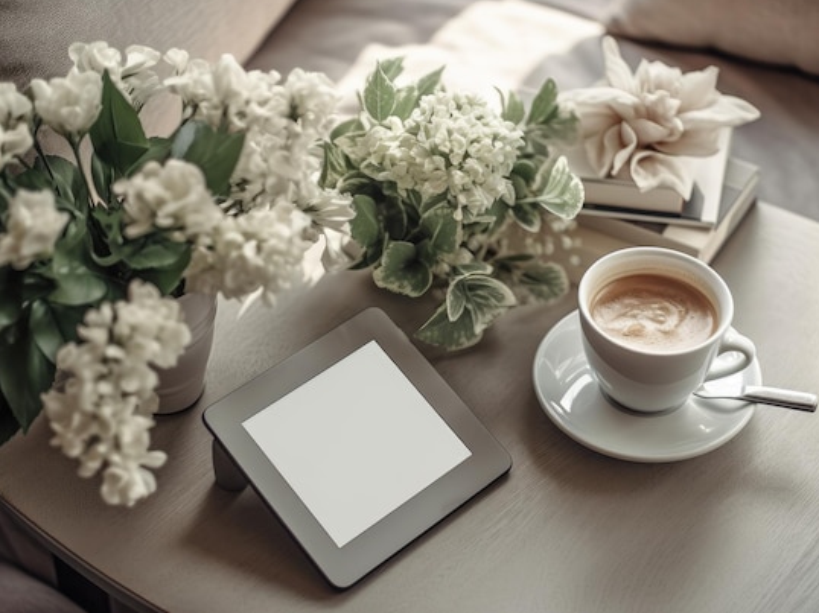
camera-to-tablet distance (centimetres) = 105
distance to the spot at pixel <676, 44> minus distance to the white saucer at <621, 425> (centimetres) = 36
the white coffee cup depth (centimetres) = 102
farther from viewpoint the white flower bouquet at <455, 196> vs the spot at pixel <343, 41> = spot at pixel <343, 41>
camera depth of the silver spoon (centimetres) = 107
measured depth of the spot at pixel <303, 399> (centimetres) = 106
viewer distance to the spot at pixel <571, 379> (centimetres) = 112
estimated 3D distance, the white saucer at <621, 425> to the tablet at <356, 446> (centimetres) = 18
